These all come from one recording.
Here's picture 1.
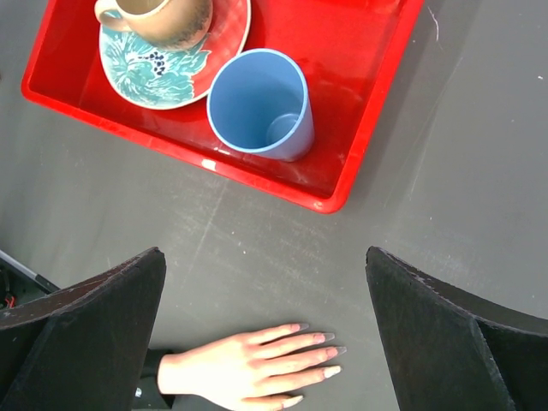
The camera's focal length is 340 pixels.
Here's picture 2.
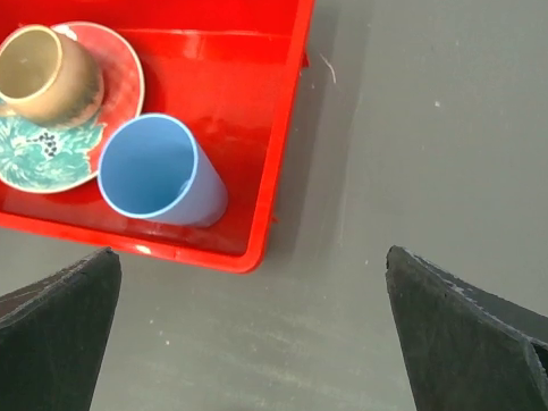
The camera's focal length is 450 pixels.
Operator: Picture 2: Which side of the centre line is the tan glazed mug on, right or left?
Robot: Left.
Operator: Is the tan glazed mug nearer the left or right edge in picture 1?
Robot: Left.
